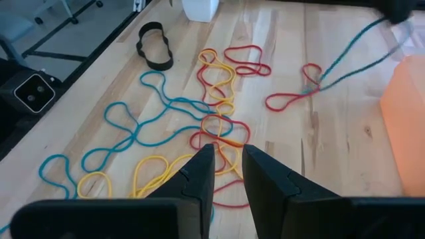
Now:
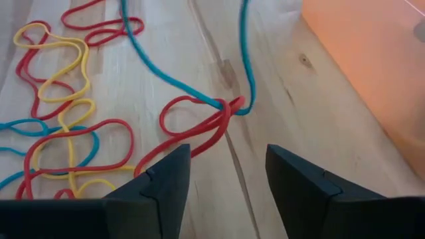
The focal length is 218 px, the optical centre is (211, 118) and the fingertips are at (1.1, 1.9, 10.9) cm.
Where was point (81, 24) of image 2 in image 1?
[234, 58]
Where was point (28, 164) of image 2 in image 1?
[202, 124]
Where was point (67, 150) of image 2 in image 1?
[219, 125]
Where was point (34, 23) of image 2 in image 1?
[209, 50]
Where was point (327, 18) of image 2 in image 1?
[394, 111]
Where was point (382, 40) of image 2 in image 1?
[420, 138]
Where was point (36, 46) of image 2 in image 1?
[208, 63]
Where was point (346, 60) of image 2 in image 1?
[397, 142]
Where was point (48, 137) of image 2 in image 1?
[212, 115]
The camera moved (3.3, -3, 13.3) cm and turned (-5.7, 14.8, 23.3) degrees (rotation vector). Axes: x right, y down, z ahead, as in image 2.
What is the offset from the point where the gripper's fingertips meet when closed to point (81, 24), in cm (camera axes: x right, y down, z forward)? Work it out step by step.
Match in image 1: (234, 58)
Lens distortion: small
With the camera's turn undone = (234, 58) rotated by (5.7, -14.8, -23.3) degrees = (147, 40)
Shift in x = 147 − 81 = 66 px
Pixels from centre = 147 − 211 = -64 px
Depth = (focal length × move right − pixels from centre × move ahead) / shift = (218 × 3.3 − (-64) × 13.3) / 66 = (719.4 − (-851.2)) / 66 = 1570.6 / 66 = 23.8 cm
Right of the camera ≈ -14.4 cm
Down from the camera ≈ -10.4 cm
From the fingertips = (right, down, depth) − fingertips = (-14.4, -10.4, 23.8) − (1.1, 1.9, 10.9) = (-15.5, -12.3, 12.9) cm
Between the fingers? no
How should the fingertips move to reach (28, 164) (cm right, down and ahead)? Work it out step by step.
Match in image 1: (202, 124)
Lens distortion: small
With the camera's turn undone = (202, 124) rotated by (5.7, -14.8, -23.3) degrees = (144, 117)
Shift in x = 144 − 28 = 116 px
Pixels from centre = 144 − 211 = -67 px
Depth = (focal length × move right − pixels from centre × move ahead) / shift = (218 × 3.3 − (-67) × 13.3) / 116 = (719.4 − (-891.1)) / 116 = 1610.5 / 116 = 13.9 cm
Right of the camera ≈ -11.9 cm
Down from the camera ≈ 3.0 cm
From the fingertips = (right, down, depth) − fingertips = (-11.9, 3.0, 13.9) − (1.1, 1.9, 10.9) = (-13.0, 1.1, 3.0) cm
Between the fingers? no
